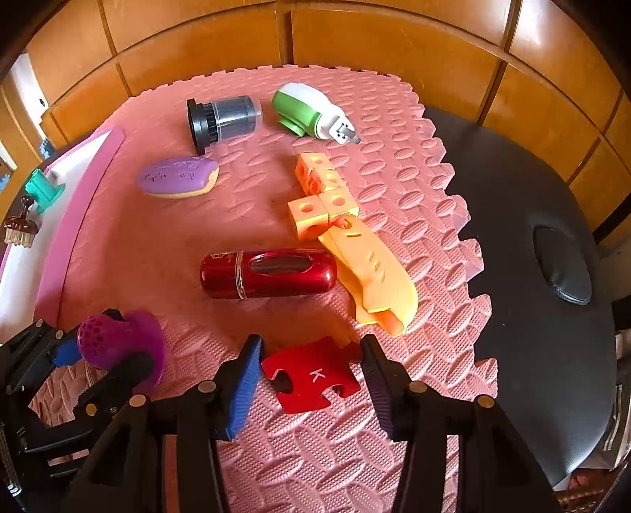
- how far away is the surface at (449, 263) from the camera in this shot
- approx. 5.8 inches
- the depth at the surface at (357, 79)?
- approx. 10.8 inches
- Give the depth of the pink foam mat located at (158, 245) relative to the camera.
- approx. 6.0 inches
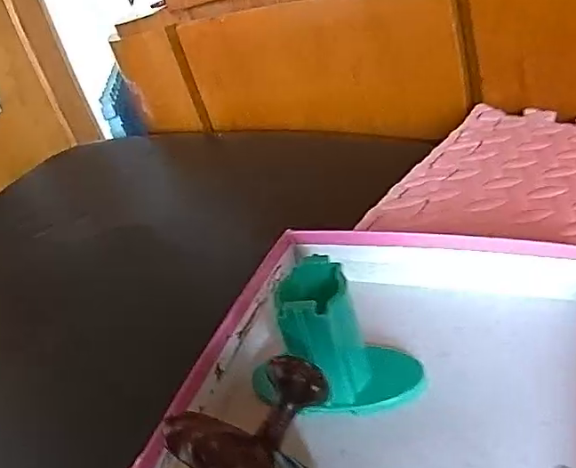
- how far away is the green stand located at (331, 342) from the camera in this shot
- approx. 7.8 inches
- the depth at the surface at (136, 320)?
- approx. 14.4 inches
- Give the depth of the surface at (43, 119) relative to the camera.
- approx. 71.4 inches
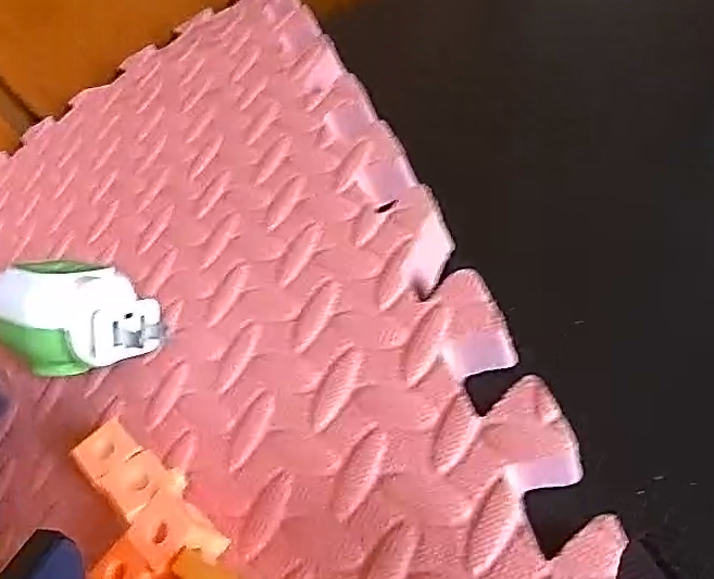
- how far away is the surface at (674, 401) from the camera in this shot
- approx. 7.0 inches
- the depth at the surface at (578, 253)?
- approx. 8.4 inches
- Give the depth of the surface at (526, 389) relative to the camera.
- approx. 7.2 inches
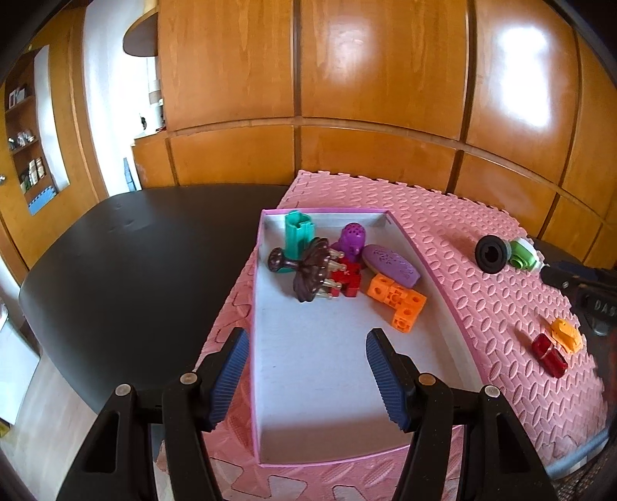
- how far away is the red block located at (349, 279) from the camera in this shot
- approx. 9.5 inches
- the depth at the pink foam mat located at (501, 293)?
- approx. 10.1 inches
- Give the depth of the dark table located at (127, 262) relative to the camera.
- approx. 13.2 inches
